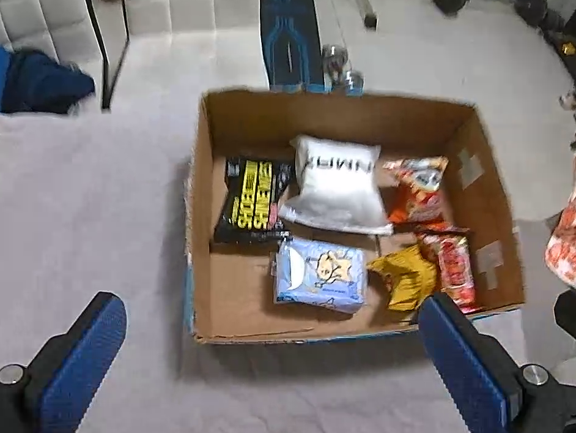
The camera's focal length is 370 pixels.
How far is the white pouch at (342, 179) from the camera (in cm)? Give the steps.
Physical size ≈ 10.5 cm
Edge pixels: (334, 230), (348, 143)
Size in the image = √((348 − 334)² + (230 − 143)²) = 88 px
Distance from the camera = focal length × physical size ÷ size in the image = 370 × 10.5 ÷ 88 = 44.1 cm
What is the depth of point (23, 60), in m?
0.836
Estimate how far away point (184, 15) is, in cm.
100.4
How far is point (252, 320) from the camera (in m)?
0.392
